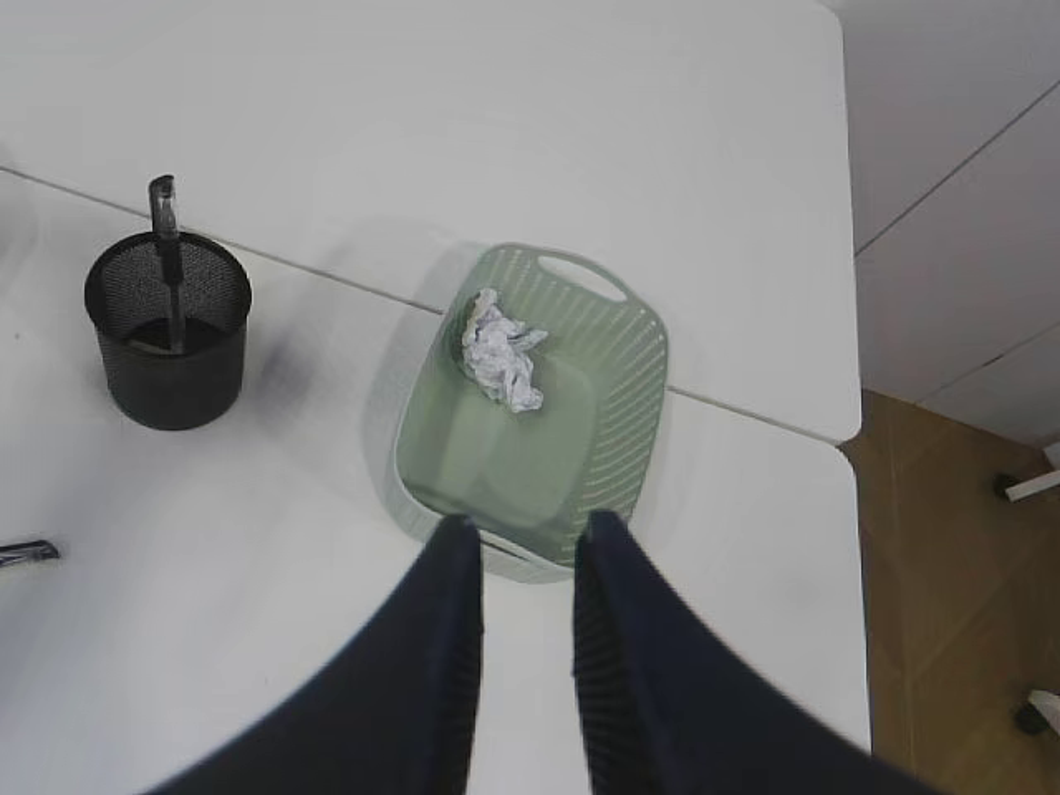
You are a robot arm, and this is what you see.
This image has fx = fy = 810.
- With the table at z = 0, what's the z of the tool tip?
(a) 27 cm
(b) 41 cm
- b
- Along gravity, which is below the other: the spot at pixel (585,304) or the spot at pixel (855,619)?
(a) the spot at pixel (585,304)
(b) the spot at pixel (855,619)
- b
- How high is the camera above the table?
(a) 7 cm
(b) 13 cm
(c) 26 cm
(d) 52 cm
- d
